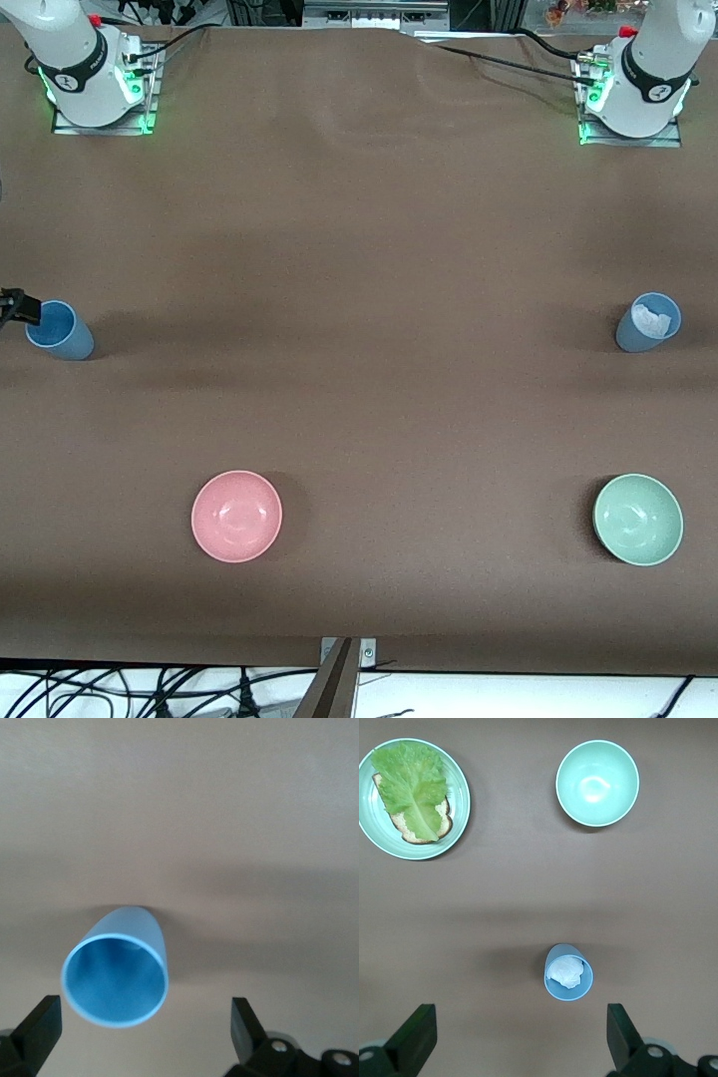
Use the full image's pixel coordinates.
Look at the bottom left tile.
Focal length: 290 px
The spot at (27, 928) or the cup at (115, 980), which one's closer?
The cup at (115, 980) is closer.
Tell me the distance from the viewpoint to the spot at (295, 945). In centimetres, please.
Somewhere near 31.9 cm.
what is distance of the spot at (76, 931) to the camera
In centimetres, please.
The camera is 30.9 cm from the spot at (76, 931).
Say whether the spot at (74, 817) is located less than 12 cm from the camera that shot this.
No.
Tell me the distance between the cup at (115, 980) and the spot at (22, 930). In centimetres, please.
approx 12.7 cm
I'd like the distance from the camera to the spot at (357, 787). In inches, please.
Around 10.9 in.
